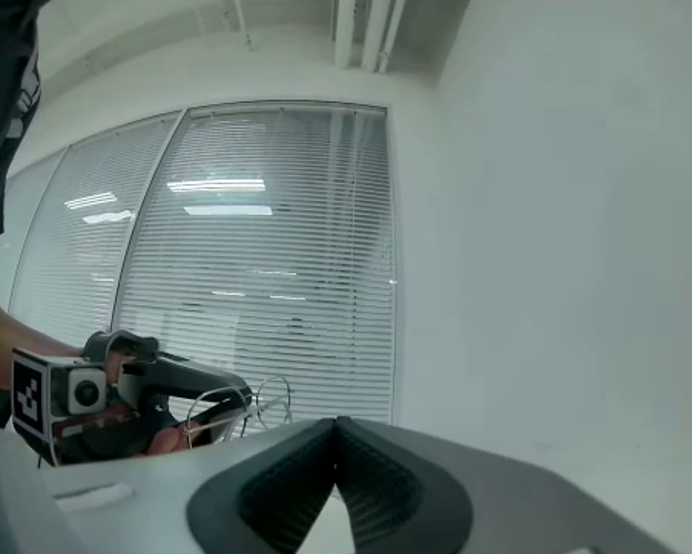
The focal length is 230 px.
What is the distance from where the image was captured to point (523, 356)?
0.493 m

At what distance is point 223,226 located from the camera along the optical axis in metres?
0.809

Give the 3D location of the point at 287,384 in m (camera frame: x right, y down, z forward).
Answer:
(-0.180, 0.331, 0.654)

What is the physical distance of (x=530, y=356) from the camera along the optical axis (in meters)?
0.472

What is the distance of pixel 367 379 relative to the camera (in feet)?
2.233

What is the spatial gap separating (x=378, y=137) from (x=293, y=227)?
2.000 ft

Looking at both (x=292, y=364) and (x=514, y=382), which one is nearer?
(x=514, y=382)

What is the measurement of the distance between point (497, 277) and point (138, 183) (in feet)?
4.971

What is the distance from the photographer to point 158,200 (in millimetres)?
828

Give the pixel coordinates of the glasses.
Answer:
(269,405)

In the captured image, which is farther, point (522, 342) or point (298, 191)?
point (298, 191)

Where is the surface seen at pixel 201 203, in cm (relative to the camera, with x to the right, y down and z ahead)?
(-57.9, -31.0, 83.5)

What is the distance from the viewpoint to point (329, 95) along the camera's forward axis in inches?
40.86

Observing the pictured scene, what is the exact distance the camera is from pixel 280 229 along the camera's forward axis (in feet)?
2.688

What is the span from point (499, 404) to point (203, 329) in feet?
3.118

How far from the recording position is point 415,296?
727 millimetres

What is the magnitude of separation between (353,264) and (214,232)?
0.537 m

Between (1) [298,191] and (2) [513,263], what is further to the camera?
(1) [298,191]
